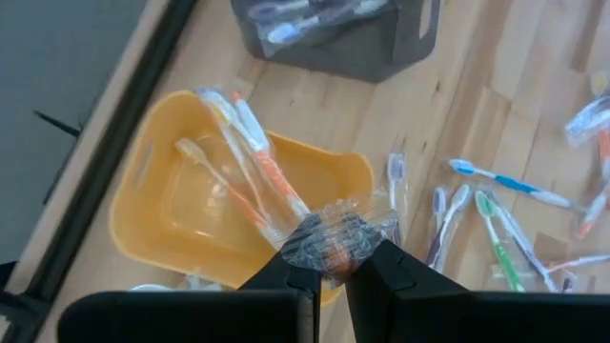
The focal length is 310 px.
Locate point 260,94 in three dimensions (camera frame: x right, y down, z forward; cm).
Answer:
(-5.2, -8.9, 34.6)

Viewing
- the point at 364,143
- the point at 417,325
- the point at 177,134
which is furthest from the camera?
the point at 364,143

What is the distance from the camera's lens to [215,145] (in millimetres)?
323

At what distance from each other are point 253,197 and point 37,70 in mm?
1127

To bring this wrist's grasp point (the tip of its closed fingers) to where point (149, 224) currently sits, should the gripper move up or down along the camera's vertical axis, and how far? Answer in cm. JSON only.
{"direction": "down", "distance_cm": 2.7}

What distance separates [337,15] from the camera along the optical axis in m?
0.330

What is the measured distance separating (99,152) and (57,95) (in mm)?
946

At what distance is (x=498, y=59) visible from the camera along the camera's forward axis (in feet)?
1.296

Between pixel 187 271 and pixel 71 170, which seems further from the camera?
pixel 71 170

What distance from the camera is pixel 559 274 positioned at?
1.263 feet

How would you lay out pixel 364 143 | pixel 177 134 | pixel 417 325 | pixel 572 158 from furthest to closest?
pixel 572 158 > pixel 364 143 > pixel 177 134 > pixel 417 325

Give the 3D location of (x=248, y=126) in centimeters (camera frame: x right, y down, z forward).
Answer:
(-5.3, -4.3, 27.8)

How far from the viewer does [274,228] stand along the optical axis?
0.997ft

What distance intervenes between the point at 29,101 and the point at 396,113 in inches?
46.79

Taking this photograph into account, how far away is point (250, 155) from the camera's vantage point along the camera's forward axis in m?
0.281

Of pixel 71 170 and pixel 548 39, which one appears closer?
pixel 71 170

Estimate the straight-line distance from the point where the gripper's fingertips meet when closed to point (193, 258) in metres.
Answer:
0.201

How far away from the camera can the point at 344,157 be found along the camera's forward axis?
0.294 meters

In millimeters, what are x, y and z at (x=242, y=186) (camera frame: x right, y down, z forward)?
(-67, 12, 320)

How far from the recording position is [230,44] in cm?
34.5

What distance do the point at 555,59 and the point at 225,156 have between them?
1.464ft

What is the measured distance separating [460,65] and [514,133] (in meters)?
0.111

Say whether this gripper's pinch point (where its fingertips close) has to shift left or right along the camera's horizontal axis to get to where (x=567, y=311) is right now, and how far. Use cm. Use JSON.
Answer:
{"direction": "right", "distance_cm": 2.0}

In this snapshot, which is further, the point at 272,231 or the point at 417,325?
the point at 272,231

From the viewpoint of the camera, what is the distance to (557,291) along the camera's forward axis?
1.224 feet

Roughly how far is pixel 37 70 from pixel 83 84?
151mm

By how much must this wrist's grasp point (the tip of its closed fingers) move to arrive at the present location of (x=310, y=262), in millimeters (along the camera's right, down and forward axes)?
(-9, 1, -40)
